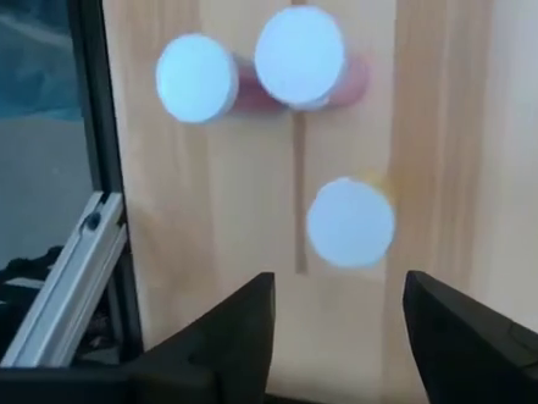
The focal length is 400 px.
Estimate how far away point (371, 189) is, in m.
0.111
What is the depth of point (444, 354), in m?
0.080
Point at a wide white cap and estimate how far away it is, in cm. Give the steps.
Location: (197, 75)
Edge pixels: (197, 34), (197, 122)
Size in the image = 122 - 34 = 88 px
Real size ≈ 2.6 cm
Depth = focal length · real size / size in the image = 400 · 2.6 / 88 = 11.8 cm
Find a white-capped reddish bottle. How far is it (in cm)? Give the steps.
Location: (314, 77)
Edge pixels: (268, 92), (343, 38)
Size in the image = √((343 - 268)² + (92 - 38)²) = 92 px
Real size ≈ 2.5 cm
Depth = focal length · real size / size in the image = 400 · 2.5 / 92 = 10.9 cm
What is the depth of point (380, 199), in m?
0.111
